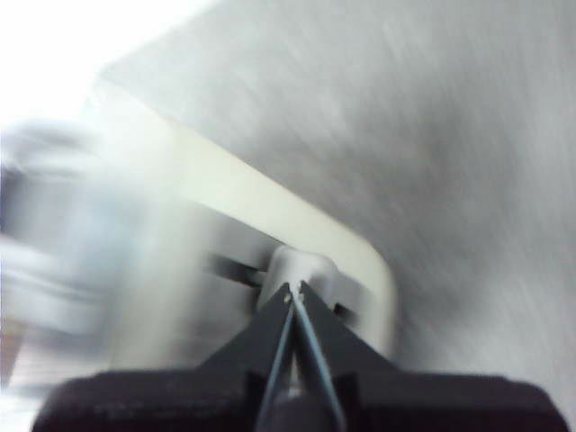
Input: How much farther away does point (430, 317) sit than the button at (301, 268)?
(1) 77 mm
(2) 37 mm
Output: (1) 77 mm
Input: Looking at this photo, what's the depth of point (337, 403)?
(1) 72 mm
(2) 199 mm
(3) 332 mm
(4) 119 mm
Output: (1) 72 mm
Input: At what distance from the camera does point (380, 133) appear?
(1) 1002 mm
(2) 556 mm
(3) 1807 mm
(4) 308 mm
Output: (4) 308 mm
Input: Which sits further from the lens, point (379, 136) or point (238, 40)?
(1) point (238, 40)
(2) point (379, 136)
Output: (1) point (238, 40)
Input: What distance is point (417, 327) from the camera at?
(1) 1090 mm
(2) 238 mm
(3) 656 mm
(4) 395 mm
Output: (2) 238 mm
